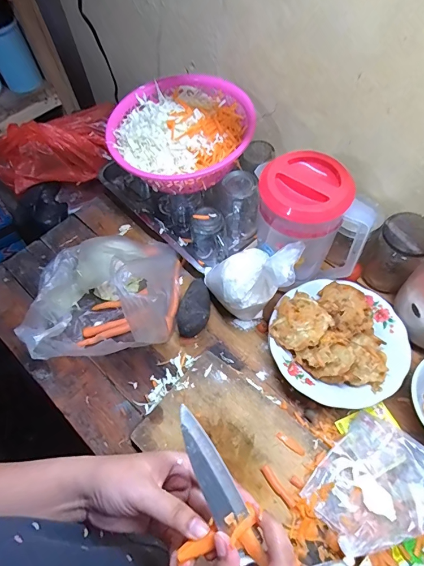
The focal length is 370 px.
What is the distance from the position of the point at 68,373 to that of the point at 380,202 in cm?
60.0

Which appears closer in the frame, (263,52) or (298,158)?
(298,158)

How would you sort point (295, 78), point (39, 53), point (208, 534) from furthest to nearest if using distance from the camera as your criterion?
point (39, 53) > point (295, 78) > point (208, 534)

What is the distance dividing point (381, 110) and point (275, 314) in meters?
0.345

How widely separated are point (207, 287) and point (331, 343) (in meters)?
0.228

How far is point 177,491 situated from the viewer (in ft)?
1.071

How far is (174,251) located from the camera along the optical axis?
71.2cm

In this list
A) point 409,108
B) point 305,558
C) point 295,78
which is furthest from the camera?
point 295,78

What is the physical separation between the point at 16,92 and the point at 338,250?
1.005 m

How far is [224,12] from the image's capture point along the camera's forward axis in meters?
0.653

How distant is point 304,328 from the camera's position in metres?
0.580

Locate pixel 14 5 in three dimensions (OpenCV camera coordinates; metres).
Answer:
(-0.522, -0.731, 0.982)

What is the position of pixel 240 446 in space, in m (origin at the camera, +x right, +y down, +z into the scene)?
(0.042, 0.238, 0.543)

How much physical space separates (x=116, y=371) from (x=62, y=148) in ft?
1.672

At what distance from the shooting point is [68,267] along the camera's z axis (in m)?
0.621

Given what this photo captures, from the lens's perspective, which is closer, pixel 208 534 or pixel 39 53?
pixel 208 534

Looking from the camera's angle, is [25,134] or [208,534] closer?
[208,534]

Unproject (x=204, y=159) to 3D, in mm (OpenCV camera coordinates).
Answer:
(-12, -217, 655)

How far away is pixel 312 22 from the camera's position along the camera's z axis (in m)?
0.543

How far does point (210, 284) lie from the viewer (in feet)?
2.138

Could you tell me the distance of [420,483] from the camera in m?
0.486

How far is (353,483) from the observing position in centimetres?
49.5

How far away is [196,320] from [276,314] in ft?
0.424
